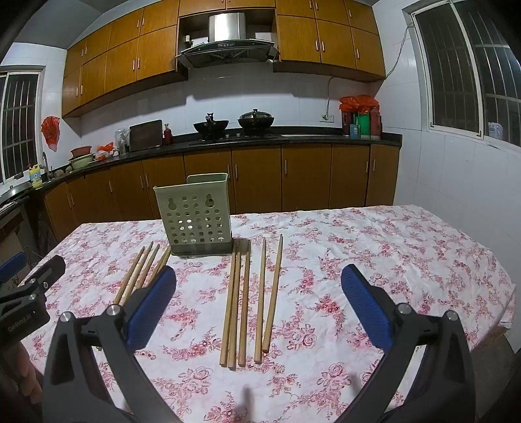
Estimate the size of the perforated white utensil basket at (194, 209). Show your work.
True size: about 15.9 cm
Opposite edges: (190, 175), (195, 254)
Size in pixels = sqrt((195 - 190)^2 + (254 - 175)^2) = 79 px
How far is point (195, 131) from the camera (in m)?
1.900
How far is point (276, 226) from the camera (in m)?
0.483
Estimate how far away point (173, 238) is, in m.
0.366
